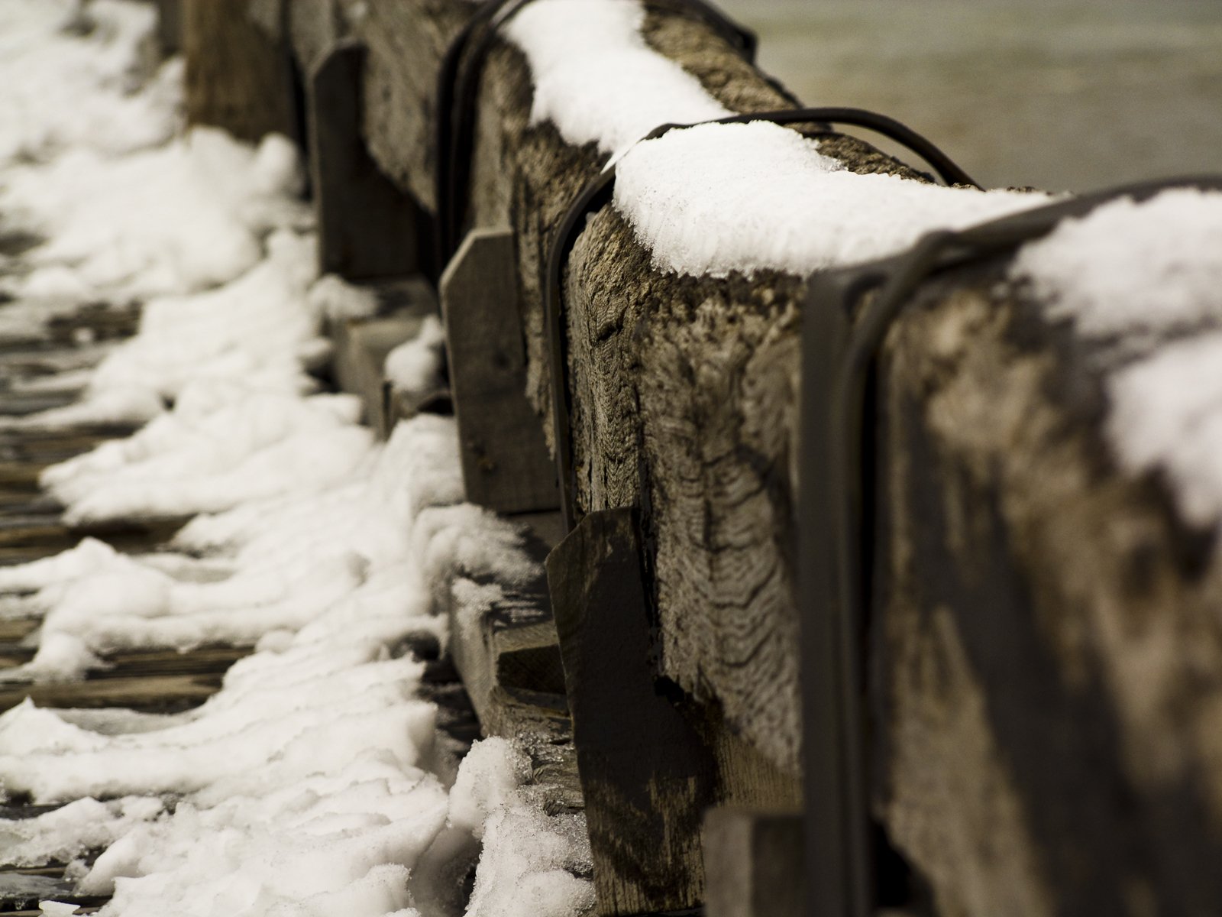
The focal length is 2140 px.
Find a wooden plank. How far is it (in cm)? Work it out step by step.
Position in the image: (493, 378)
Opposite edges: (473, 231), (512, 510)
Apparent span = sqrt((512 - 473)**2 + (510 - 231)**2) = 282 px
Physical span ~ 28.2 cm
Depth = focal length * physical span / apparent span = 2140 * 28.2 / 282 = 214.0 cm
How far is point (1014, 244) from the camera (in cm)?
119.9
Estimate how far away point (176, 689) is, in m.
2.12
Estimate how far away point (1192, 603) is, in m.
1.05
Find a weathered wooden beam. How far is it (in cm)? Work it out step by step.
Position in the image: (516, 672)
Opposite edges: (462, 571), (565, 808)
Apparent span = sqrt((565 - 462)**2 + (808 - 571)**2) = 258 px
Physical span ~ 22.6 cm
Depth = focal length * physical span / apparent span = 2140 * 22.6 / 258 = 187.5 cm
